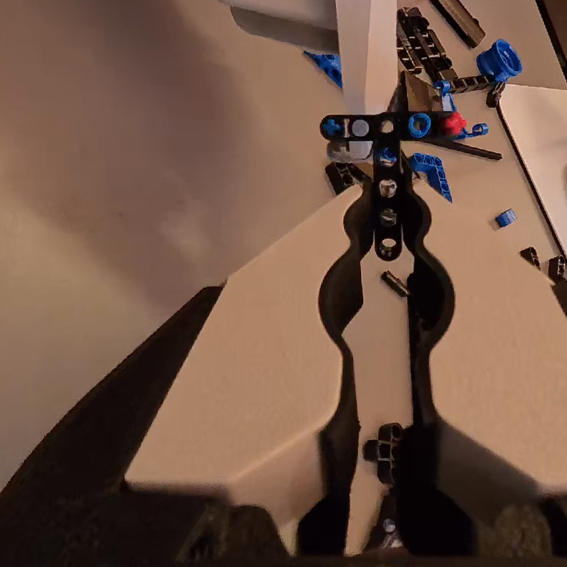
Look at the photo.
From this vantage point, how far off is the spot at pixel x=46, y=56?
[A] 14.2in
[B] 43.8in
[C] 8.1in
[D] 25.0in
[C]

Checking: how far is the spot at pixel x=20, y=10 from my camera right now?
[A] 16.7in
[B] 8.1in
[B]

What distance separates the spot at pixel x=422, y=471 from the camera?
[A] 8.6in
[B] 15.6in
[A]

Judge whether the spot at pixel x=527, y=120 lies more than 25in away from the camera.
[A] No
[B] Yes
[A]

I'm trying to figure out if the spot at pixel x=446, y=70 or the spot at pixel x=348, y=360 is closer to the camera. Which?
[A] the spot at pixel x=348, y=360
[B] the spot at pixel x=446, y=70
[A]

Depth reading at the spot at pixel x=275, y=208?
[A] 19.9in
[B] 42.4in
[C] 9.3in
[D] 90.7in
[C]

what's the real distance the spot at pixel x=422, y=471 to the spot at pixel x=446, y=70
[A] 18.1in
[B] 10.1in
[B]

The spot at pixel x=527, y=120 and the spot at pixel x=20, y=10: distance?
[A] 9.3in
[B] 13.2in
[B]

